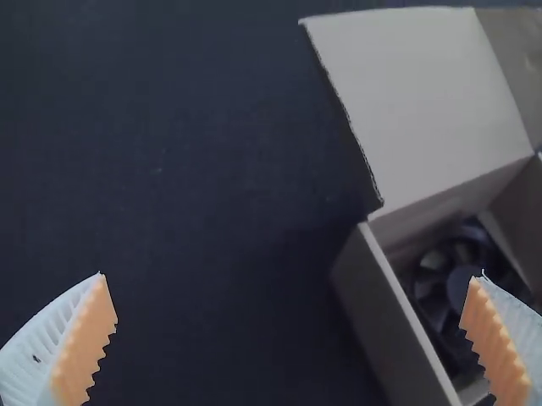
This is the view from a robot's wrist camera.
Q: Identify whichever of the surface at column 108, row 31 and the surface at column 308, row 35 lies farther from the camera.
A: The surface at column 108, row 31.
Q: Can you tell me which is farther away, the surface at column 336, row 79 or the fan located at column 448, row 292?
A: The fan located at column 448, row 292.
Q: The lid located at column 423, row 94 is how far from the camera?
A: 0.294 meters.
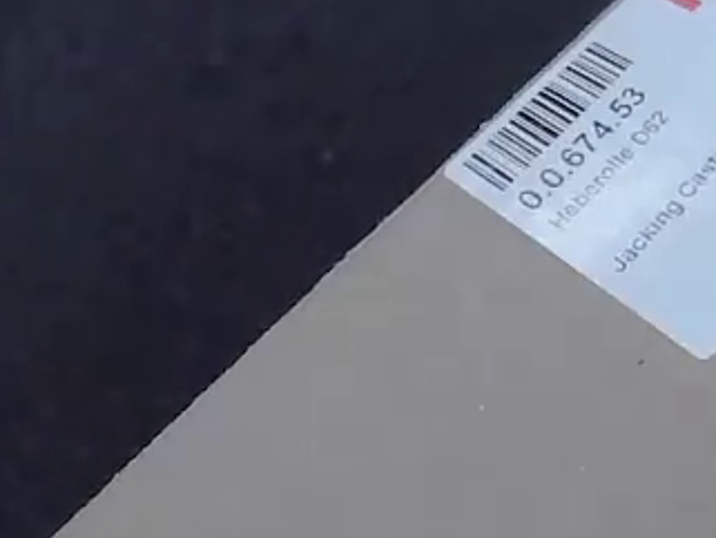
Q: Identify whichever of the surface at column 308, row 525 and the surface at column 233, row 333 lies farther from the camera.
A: The surface at column 233, row 333.
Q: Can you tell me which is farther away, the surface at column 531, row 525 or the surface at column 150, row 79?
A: The surface at column 150, row 79.
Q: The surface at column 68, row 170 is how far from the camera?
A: 0.253 meters.
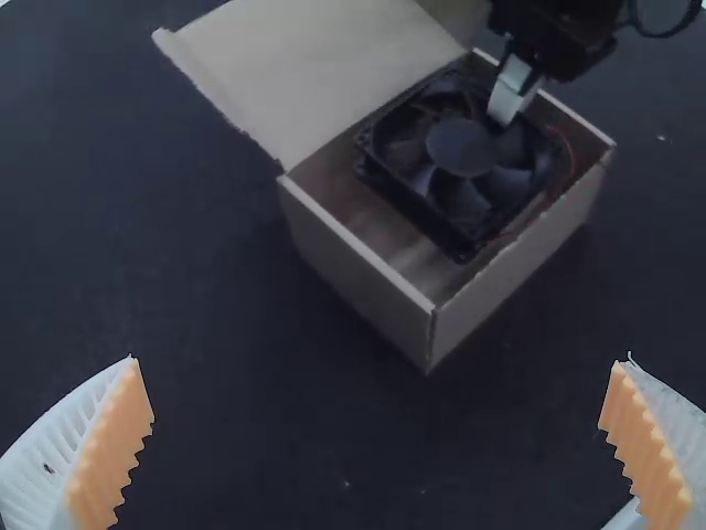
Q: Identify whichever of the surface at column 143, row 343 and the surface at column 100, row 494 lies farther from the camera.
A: The surface at column 143, row 343.
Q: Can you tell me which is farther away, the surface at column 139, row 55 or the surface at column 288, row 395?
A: The surface at column 139, row 55.
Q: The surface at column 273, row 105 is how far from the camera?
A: 0.355 meters.
